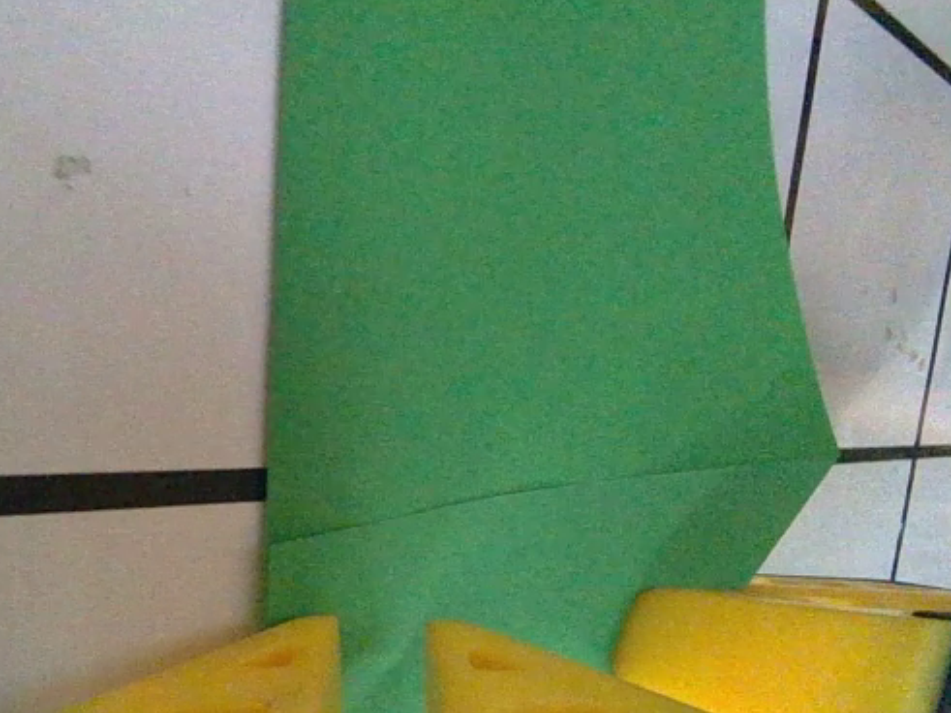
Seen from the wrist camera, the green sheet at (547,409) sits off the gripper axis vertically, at 0.016 meters up.
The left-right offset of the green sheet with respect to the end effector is 0.025 meters to the right.
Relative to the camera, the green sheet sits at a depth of 0.116 meters.
